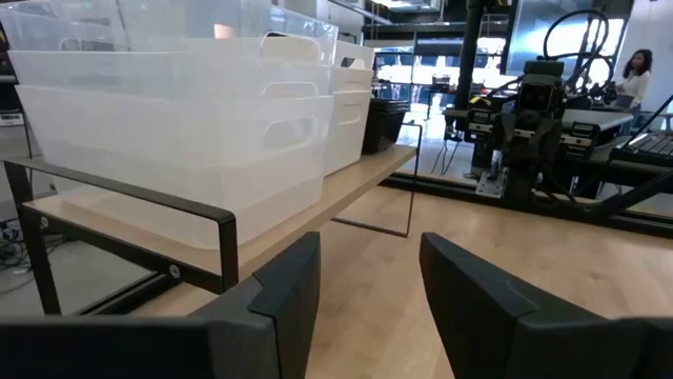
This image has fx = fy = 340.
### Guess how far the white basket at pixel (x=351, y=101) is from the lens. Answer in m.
Somewhere near 0.332m.

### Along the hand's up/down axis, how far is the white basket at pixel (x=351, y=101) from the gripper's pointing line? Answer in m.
Shift 0.026m up to line up.

